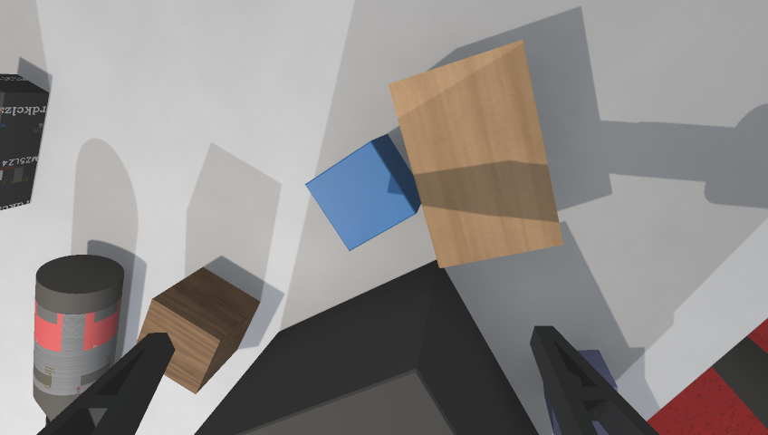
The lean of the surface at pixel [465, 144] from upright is 90 degrees.
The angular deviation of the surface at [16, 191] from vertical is 0 degrees.
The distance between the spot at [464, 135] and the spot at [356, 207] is 58 mm.
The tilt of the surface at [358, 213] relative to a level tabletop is 0 degrees.
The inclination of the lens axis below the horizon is 70 degrees.
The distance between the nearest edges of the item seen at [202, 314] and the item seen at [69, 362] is 36 mm.
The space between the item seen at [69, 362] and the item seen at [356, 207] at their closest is 158 mm.
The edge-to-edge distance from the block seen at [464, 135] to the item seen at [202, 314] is 127 mm.
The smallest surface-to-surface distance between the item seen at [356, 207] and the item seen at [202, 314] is 91 mm.
